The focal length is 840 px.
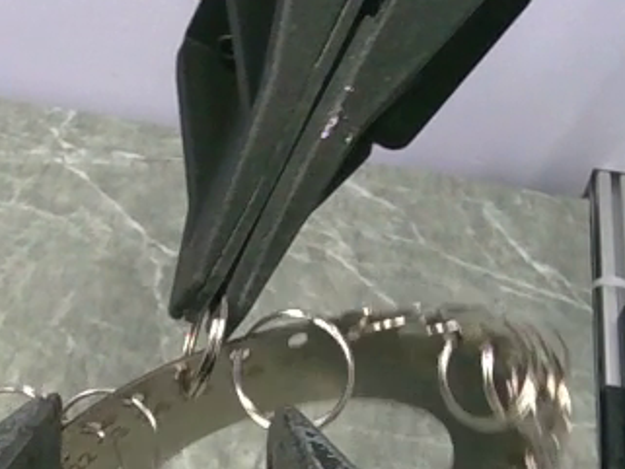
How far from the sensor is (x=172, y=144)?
2.583ft

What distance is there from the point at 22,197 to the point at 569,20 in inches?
18.69

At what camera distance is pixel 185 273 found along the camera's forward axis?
0.154 m

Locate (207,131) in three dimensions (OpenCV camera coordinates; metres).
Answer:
(-0.023, -0.022, 0.180)

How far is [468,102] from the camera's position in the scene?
793mm

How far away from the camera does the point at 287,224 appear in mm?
152

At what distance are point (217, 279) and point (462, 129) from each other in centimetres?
68.3

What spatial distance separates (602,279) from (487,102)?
19.7 cm

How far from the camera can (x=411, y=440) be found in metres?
0.535

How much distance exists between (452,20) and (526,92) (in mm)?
645

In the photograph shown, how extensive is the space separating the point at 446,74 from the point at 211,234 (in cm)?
7.8

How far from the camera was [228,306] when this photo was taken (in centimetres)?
15.2

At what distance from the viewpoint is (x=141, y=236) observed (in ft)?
2.213

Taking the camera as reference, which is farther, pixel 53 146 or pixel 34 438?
pixel 53 146

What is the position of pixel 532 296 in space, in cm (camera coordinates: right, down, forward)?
(16.3, 4.9, 66.1)

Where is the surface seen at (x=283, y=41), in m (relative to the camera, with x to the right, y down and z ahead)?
(-0.006, -0.033, 0.149)

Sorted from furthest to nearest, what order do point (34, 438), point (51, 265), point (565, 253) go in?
point (565, 253), point (51, 265), point (34, 438)

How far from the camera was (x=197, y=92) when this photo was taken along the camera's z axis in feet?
0.610

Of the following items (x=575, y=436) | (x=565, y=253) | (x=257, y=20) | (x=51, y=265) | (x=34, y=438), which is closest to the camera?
(x=34, y=438)

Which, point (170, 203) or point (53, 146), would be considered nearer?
point (170, 203)

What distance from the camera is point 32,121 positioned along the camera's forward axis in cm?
80.0

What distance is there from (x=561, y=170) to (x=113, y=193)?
40.8 cm

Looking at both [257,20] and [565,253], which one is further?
[565,253]
